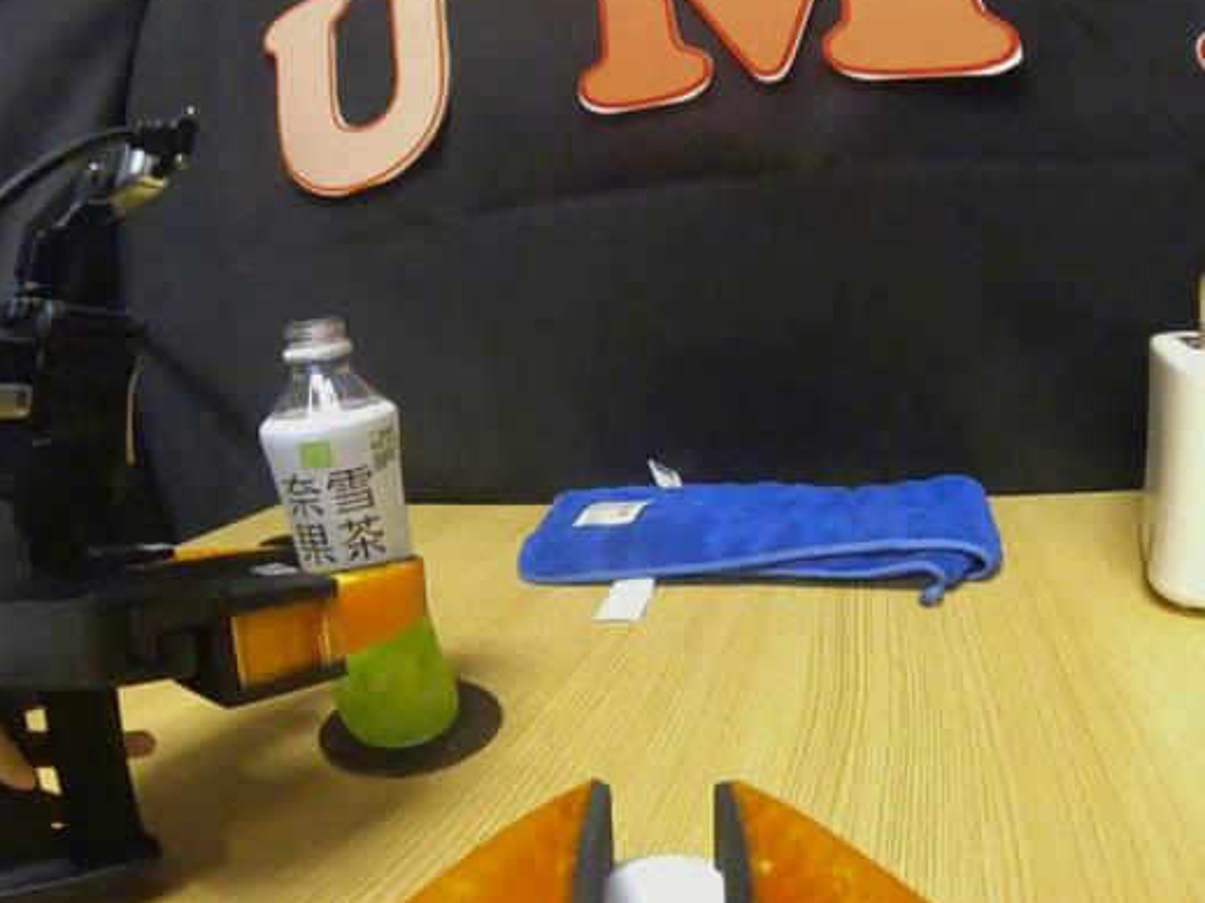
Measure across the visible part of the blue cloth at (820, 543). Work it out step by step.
Physical size ≈ 33.7 cm
Endpoints: (519, 554), (998, 537)
Size in the image = sqrt((998 - 519)^2 + (554 - 537)^2) = 479 px
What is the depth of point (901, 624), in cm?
38.3
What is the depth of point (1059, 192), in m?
0.462
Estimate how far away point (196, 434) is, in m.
0.719
